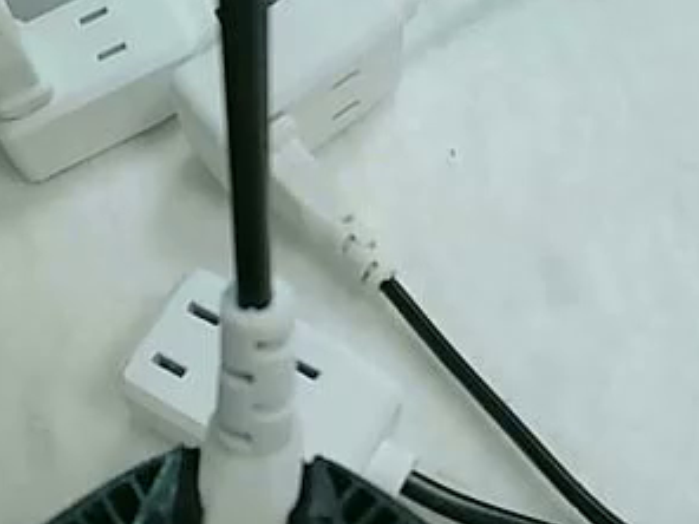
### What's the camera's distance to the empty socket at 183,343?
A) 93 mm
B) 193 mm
B

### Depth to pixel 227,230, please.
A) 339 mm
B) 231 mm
B

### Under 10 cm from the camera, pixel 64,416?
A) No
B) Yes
A

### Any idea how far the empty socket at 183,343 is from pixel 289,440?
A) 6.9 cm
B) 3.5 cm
A

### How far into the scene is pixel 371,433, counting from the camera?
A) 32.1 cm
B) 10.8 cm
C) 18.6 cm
C

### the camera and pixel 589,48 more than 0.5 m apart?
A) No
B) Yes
A

